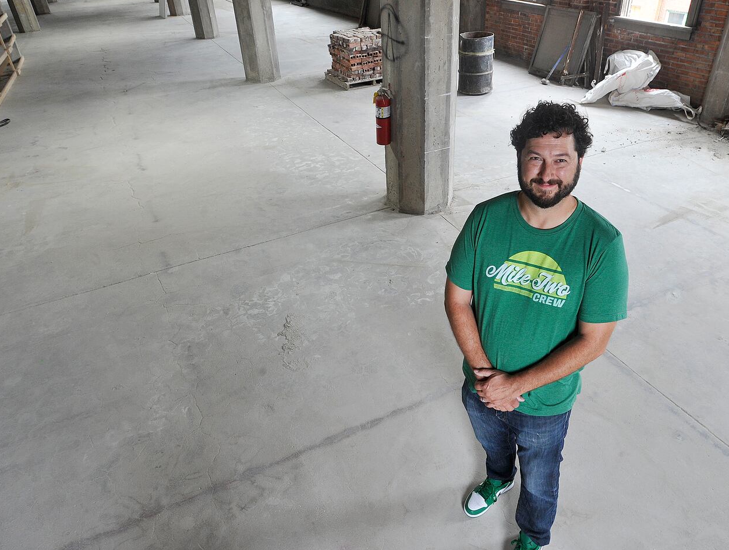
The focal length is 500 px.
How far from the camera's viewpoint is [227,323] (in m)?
3.70

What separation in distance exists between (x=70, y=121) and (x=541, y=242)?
8.75 metres

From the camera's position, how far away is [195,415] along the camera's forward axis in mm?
3026

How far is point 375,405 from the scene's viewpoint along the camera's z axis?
3.03 metres

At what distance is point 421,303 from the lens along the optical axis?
3.79 meters

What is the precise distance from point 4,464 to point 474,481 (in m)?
2.59

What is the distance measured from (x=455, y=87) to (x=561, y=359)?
3.40 metres

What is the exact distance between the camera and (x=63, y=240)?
189 inches

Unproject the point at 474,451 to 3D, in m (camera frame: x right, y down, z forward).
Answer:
(0.59, 0.95, 2.74)

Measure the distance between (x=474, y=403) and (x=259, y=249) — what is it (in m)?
2.94

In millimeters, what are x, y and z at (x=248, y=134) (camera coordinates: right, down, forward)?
(-1681, -2037, 7121)

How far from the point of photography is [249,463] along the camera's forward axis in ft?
9.04

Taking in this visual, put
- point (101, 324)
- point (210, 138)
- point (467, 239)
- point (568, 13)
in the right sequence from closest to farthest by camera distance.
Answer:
point (467, 239) < point (101, 324) < point (210, 138) < point (568, 13)

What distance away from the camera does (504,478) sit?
243 cm

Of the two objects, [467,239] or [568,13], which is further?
[568,13]

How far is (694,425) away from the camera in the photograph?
2818 mm

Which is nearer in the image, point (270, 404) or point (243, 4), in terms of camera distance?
point (270, 404)

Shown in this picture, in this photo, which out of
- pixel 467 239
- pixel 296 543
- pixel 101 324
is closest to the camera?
pixel 467 239

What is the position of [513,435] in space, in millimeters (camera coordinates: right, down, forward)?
(605, 652, 2079)

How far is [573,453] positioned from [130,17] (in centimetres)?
2100

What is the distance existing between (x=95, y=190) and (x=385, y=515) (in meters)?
5.12

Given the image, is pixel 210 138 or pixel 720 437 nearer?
pixel 720 437

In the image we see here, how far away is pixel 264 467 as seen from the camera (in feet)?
8.97
